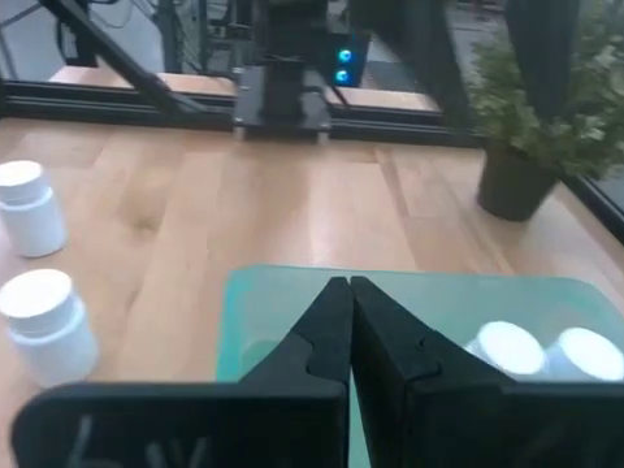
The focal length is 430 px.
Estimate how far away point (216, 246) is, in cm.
38.1
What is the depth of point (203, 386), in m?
0.038
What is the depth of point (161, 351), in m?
0.291
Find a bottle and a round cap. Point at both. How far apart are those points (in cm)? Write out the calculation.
Bottle: at (17, 181), depth ≈ 30.7 cm
Round cap: at (34, 298), depth ≈ 22.9 cm
Gap across the image ≈ 9.7 cm
Depth gap = 30.7 - 22.9 = 7.8 cm
Total distance = √(gap across the image² + depth gap²) = √(9.7² + 7.8²) = 12.4 cm
